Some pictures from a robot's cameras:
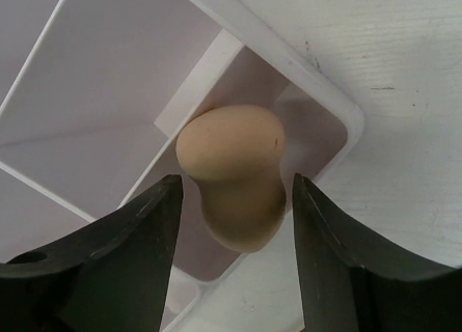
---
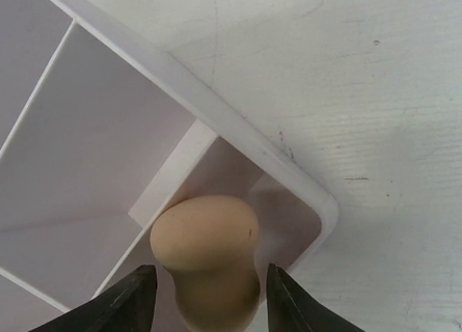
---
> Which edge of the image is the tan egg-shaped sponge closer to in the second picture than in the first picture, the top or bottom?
bottom
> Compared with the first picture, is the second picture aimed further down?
no
